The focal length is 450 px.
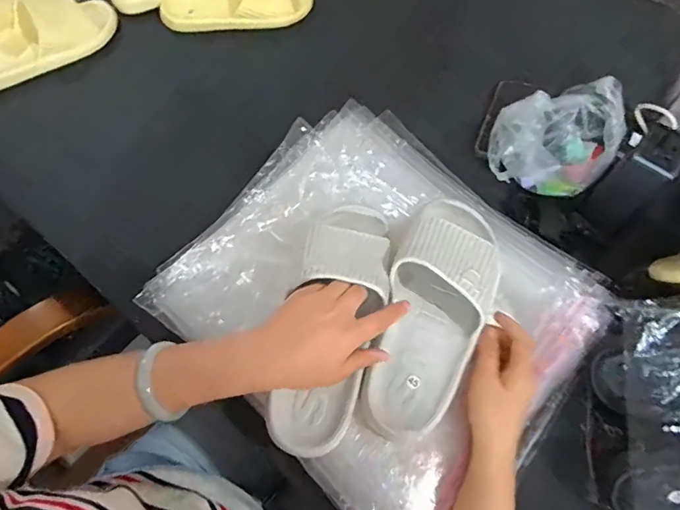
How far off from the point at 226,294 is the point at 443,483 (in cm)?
29.4

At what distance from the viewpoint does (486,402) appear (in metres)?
0.417

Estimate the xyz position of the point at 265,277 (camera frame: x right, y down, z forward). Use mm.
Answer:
(-85, 25, 511)

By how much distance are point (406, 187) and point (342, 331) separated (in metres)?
0.233

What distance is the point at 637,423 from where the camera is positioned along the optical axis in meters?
0.413

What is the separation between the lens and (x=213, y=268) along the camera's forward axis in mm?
505

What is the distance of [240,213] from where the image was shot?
0.530m

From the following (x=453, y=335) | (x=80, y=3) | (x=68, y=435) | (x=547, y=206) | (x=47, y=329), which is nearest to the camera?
(x=68, y=435)

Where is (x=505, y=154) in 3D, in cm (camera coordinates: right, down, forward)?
(21.8, -13.3, 58.8)

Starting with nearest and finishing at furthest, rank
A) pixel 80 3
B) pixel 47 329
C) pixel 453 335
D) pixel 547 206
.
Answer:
1. pixel 453 335
2. pixel 547 206
3. pixel 47 329
4. pixel 80 3

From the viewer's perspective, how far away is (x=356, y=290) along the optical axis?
43.7 cm

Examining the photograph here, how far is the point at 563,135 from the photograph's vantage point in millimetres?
594

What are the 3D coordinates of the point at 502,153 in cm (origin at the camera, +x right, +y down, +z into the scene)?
(21.5, -13.4, 59.0)

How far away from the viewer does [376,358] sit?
0.427 m

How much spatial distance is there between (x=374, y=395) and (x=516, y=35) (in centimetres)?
80.4

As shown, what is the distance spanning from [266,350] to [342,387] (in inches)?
3.68

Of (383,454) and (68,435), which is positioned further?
(383,454)

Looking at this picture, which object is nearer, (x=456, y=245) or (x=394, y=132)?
(x=456, y=245)

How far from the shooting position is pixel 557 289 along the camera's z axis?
49.0cm

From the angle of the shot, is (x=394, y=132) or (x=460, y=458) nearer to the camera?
(x=460, y=458)

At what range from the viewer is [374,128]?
22.76 inches

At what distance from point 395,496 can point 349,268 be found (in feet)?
0.735

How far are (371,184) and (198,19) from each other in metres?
0.451
